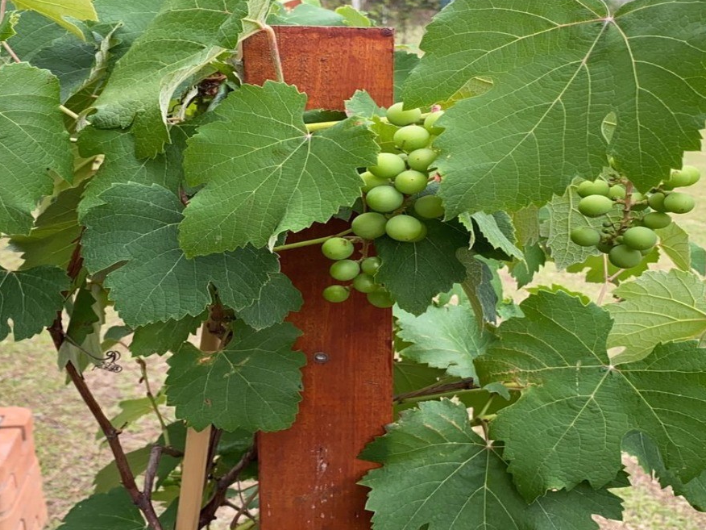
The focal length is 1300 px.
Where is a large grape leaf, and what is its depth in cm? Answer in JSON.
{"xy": [600, 396], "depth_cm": 95.3}
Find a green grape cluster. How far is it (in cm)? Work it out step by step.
Location: (631, 214)
Opposite edges: (571, 239), (699, 177)
Size in pixels = √((699 - 571)² + (239 - 177)²) = 142 px
Real size ≈ 10.4 cm
Depth = focal length × real size / size in pixels = 1300 × 10.4 / 142 = 95.2 cm
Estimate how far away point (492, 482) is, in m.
1.004
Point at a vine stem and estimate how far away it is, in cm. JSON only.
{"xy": [118, 453], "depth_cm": 117.3}
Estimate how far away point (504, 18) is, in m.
0.855
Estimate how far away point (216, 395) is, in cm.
101.0
